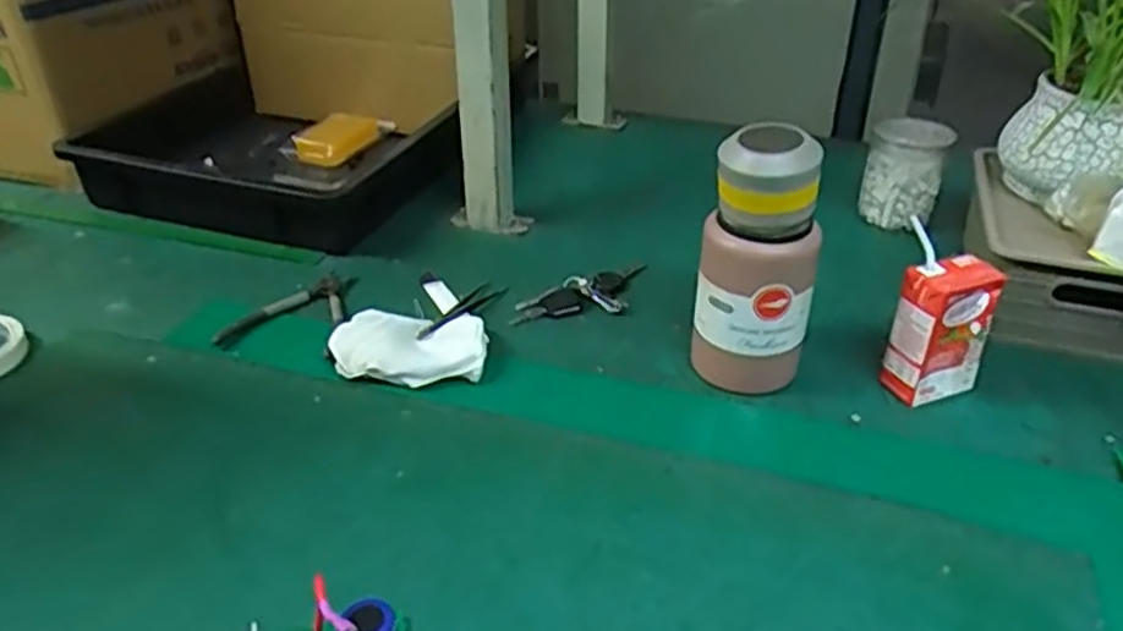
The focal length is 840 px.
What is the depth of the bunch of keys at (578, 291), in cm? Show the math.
Edges: (510, 324), (646, 267)
True size ≈ 14.0 cm
Size in the image = sqrt((646 - 510)^2 + (324 - 267)^2) = 147 px
Distance = focal length * true size / size in the image = 840 * 14.0 / 147 = 80.0 cm
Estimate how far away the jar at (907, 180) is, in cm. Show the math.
Edges: (916, 117), (892, 230)
True size ≈ 12.7 cm
Size in the image = sqrt((916 - 892)^2 + (230 - 117)^2) = 116 px
Distance = focal length * true size / size in the image = 840 * 12.7 / 116 = 92.0 cm
